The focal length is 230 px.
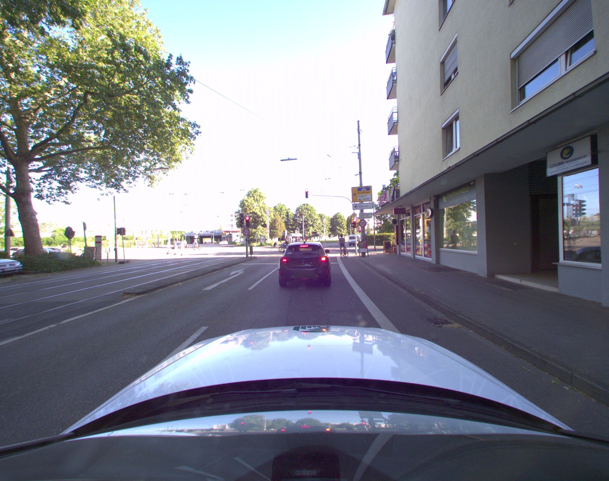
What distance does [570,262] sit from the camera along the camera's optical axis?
4.66 m

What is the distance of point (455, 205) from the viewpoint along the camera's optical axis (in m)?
10.1

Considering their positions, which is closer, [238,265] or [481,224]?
[481,224]

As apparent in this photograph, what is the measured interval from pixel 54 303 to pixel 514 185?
1307 cm

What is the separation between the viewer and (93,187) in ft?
65.7

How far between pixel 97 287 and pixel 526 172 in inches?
561

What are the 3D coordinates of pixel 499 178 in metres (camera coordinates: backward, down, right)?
(-7.00, -1.84, 5.86)

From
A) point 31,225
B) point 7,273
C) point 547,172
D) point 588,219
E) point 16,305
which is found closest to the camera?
point 588,219

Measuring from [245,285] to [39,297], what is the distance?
565cm

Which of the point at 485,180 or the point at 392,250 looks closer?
the point at 485,180

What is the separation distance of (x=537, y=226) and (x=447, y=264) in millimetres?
3258

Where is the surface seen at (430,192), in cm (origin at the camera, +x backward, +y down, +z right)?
(-993, -200, 532)

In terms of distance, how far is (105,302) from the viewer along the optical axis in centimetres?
560

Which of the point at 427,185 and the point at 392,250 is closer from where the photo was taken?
the point at 427,185

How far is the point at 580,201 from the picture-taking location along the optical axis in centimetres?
450

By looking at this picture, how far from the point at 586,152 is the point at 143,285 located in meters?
11.1

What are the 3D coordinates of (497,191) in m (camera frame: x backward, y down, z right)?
(-6.99, -1.45, 5.79)

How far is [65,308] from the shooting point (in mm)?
5224

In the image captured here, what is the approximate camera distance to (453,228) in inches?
405

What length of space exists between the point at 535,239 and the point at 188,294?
34.8 ft

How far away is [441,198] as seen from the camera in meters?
10.1

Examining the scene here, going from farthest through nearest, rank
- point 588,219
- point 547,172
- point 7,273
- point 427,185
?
1. point 7,273
2. point 427,185
3. point 547,172
4. point 588,219

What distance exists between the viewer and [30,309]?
513 cm
